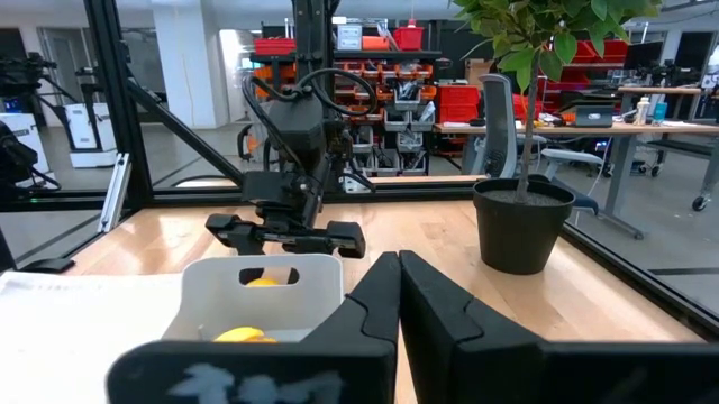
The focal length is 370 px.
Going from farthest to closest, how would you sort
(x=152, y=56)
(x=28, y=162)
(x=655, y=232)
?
1. (x=152, y=56)
2. (x=655, y=232)
3. (x=28, y=162)

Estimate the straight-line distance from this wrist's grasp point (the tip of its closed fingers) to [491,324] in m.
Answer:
0.05

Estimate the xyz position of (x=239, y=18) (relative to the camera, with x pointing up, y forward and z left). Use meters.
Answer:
(2.469, 4.826, 1.620)

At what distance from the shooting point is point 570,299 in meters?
0.42

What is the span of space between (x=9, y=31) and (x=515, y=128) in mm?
5414

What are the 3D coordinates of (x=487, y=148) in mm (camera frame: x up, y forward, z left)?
(291, 1956, -684)

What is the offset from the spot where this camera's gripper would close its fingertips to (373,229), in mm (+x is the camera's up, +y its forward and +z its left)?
(-27, 499, -11)

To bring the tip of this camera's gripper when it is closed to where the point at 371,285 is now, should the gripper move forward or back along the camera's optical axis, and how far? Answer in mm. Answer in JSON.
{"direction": "back", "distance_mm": 30}

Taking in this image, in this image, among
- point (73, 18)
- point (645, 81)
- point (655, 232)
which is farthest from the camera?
point (73, 18)

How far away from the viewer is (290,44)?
243.0 centimetres

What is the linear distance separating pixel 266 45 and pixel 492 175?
1733mm

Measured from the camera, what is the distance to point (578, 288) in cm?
44.1

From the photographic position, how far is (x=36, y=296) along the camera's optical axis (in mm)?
386

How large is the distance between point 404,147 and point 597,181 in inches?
68.90

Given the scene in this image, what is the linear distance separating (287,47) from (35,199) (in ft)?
6.66

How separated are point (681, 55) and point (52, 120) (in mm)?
6698

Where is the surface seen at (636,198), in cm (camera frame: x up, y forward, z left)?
(3.8, 319.5, -245.7)

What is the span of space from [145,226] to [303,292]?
0.41 meters

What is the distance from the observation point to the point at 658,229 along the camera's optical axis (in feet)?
8.37

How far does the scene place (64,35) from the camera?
4.02 m

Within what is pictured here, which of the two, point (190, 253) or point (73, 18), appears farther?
point (73, 18)

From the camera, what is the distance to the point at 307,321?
14.06 inches

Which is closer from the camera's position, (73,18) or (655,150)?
(655,150)

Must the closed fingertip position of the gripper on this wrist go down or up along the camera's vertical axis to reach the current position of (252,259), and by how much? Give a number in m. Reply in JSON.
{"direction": "down", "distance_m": 0.036}

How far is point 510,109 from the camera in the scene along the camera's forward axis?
5.732 ft

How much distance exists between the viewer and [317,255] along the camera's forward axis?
34.4 cm

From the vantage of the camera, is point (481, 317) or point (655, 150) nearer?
point (481, 317)
